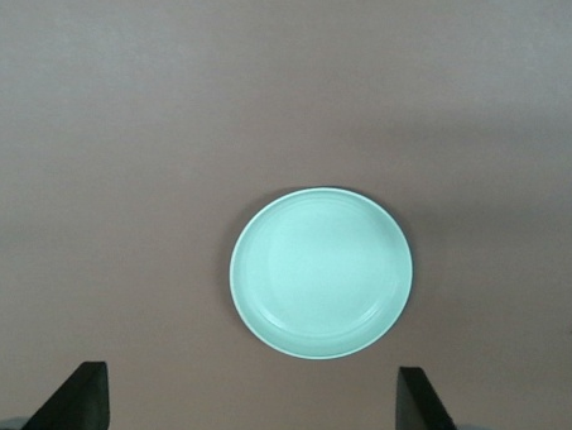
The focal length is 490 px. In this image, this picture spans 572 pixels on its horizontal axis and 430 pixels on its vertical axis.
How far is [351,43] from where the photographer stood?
503mm

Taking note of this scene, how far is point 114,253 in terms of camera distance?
0.553 m

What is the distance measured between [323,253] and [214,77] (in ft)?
0.739

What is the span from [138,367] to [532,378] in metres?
0.482

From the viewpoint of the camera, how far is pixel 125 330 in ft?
1.893

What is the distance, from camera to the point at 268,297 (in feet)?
1.848

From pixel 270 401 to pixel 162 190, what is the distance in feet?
0.949

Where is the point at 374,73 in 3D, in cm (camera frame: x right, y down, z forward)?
(9.3, -14.8, 51.2)

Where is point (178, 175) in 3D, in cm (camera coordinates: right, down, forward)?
(-11.7, -4.3, 53.3)

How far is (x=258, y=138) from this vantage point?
525 millimetres

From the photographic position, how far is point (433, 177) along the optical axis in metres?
0.540

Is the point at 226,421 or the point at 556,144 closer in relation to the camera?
the point at 556,144

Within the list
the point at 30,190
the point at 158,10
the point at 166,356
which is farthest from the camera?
the point at 166,356

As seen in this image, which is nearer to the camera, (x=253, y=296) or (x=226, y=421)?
(x=253, y=296)

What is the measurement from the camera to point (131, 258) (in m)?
0.555

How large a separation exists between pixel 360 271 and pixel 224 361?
196 millimetres

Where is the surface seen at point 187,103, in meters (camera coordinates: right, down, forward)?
(-0.104, -0.118, 0.515)

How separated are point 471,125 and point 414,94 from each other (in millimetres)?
72

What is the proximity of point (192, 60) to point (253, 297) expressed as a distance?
267mm

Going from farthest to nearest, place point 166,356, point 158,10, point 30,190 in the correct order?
point 166,356 → point 30,190 → point 158,10

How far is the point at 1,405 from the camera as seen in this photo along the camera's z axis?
23.55 inches

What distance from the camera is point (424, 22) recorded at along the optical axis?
0.500 meters
